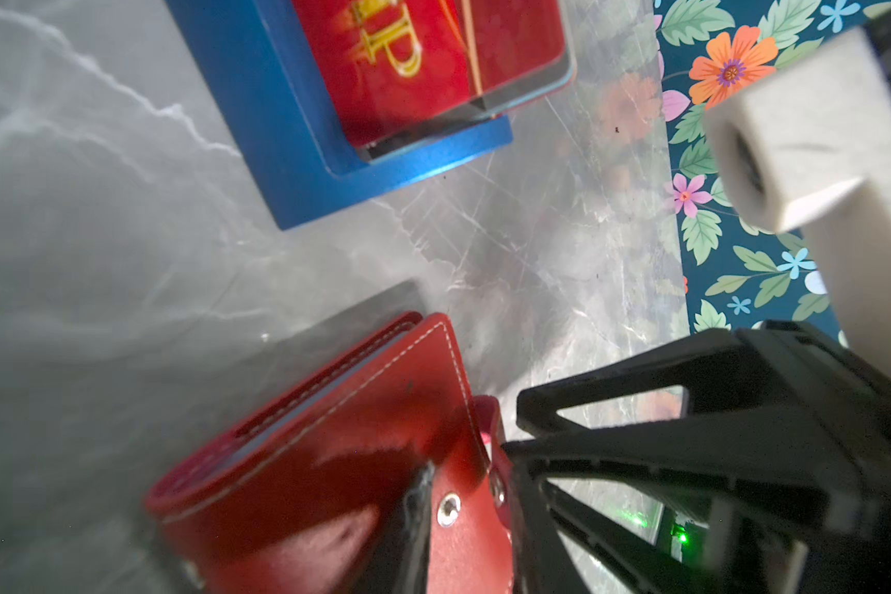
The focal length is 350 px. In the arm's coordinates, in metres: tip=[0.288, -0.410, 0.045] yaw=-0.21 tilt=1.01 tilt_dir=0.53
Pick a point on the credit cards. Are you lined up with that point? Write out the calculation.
Credit cards: at (382, 55)
Where the gripper would land, going straight down: (411, 457)
Error right in the picture ≈ -0.041 m
Error up in the picture ≈ 0.091 m
Picture right, in the arm's axes = (cos(yaw), sin(yaw)) = (cos(-0.21), sin(-0.21)) = (0.978, -0.208)
Picture up, in the arm's axes = (-sin(yaw), cos(yaw)) = (0.208, 0.978)
Move = error right × picture right + error up × picture up = -0.041 × (0.978, -0.208) + 0.091 × (0.208, 0.978) = (-0.021, 0.098) m
Goal = tip + move = (0.288, -0.410) + (-0.021, 0.098) = (0.267, -0.312) m
Distance to move = √((-0.021)² + 0.098²) = 0.100 m
Lined up (within 0.02 m)? 0.100 ≥ 0.02, so no
